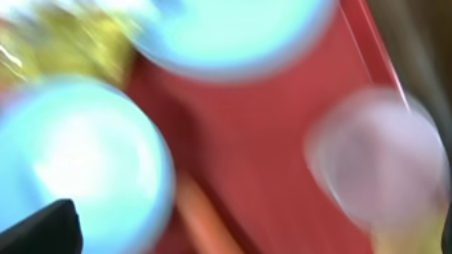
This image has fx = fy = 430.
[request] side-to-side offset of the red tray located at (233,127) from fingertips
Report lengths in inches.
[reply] 0.9 inches to the left, more or less.
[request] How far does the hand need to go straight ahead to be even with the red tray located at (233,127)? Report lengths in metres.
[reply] Something like 0.204 metres.
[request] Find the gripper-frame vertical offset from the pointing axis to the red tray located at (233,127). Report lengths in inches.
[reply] It's 4.4 inches down.
